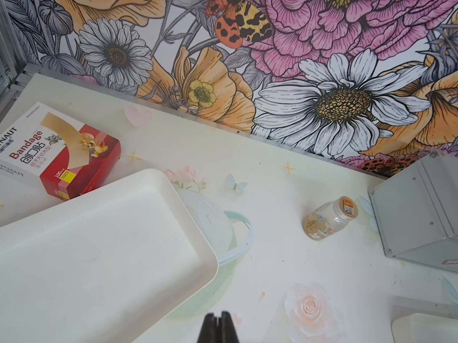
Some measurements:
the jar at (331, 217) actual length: 0.102 m
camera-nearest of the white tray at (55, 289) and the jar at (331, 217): the white tray
